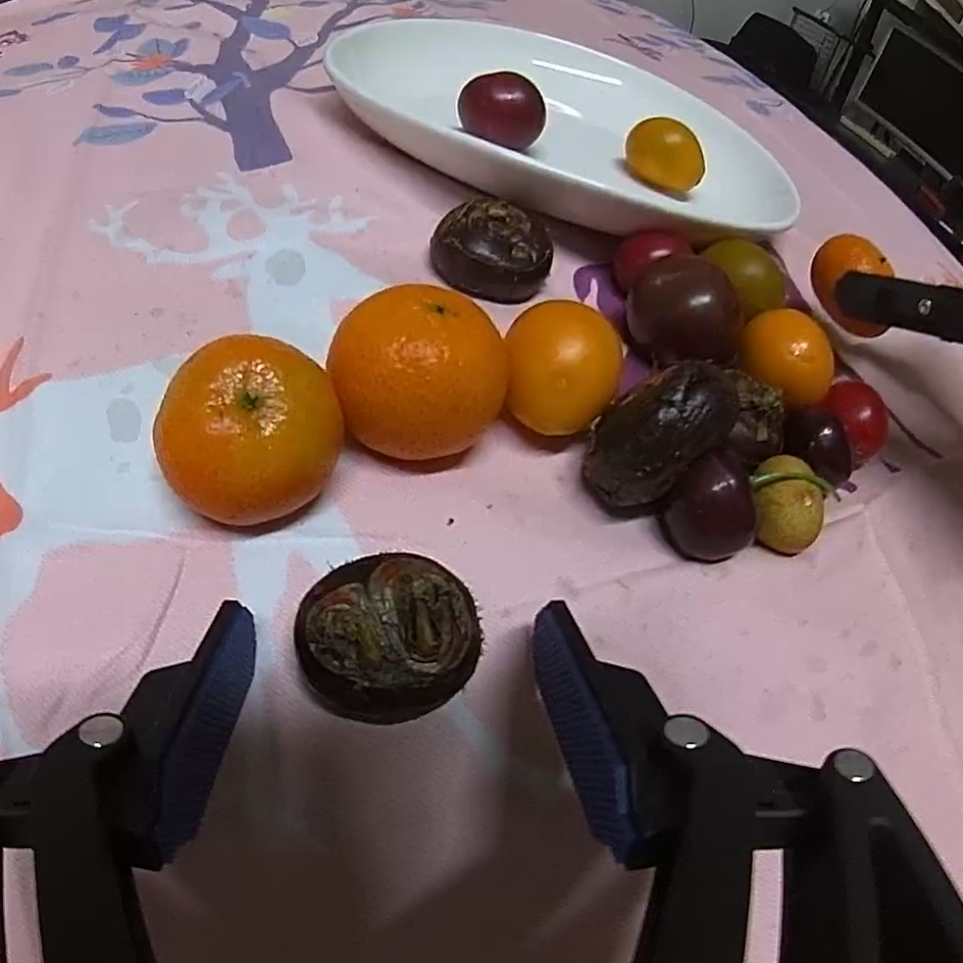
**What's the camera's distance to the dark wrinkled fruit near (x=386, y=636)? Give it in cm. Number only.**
11.1

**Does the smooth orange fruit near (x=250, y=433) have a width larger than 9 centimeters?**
No.

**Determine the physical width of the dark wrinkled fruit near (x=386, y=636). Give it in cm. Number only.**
3.6

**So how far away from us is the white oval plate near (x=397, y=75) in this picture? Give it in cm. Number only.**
28.5

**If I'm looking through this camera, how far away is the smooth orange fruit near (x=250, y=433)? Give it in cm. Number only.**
12.1

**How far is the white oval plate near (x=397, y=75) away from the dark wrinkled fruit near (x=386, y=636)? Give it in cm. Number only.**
30.5

